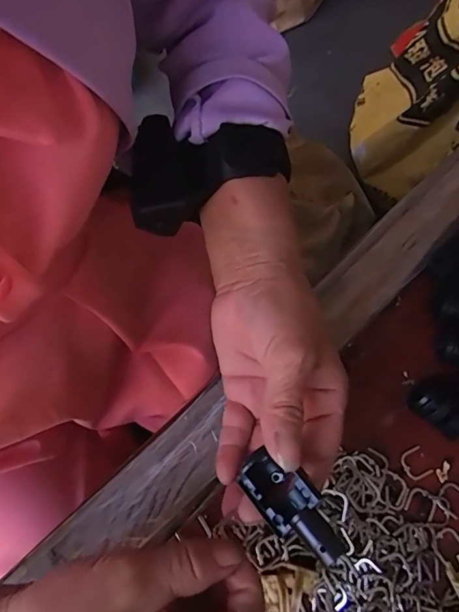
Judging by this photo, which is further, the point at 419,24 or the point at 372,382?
the point at 419,24

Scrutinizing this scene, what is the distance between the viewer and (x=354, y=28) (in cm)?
145.2

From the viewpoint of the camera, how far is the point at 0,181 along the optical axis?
17.4 centimetres

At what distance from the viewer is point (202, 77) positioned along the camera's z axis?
9.78 inches

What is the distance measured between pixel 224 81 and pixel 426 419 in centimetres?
23.9

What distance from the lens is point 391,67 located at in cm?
102.0

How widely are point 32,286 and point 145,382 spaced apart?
0.721 feet

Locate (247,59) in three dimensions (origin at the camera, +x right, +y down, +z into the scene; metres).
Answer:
(0.010, -0.136, 0.249)

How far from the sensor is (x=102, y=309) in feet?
1.12

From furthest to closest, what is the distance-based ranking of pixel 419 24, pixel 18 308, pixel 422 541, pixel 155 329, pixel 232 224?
pixel 419 24
pixel 155 329
pixel 422 541
pixel 232 224
pixel 18 308

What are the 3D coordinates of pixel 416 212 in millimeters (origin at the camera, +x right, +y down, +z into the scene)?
(137, -69, 329)

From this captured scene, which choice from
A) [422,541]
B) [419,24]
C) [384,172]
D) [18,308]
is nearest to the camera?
[18,308]

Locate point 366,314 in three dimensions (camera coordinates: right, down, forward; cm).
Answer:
(9.5, 0.6, 31.1)

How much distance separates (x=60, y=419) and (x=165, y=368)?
0.332 feet

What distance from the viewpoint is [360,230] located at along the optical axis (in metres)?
0.84

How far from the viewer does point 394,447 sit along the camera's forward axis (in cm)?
29.4

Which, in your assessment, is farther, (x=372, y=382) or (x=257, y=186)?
(x=372, y=382)

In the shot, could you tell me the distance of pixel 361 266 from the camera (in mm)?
311

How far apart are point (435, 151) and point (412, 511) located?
0.90 meters

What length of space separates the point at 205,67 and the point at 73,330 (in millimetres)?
193

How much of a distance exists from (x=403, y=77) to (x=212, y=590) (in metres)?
1.10

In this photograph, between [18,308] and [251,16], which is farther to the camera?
[251,16]

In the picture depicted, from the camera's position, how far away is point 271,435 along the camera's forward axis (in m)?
0.20
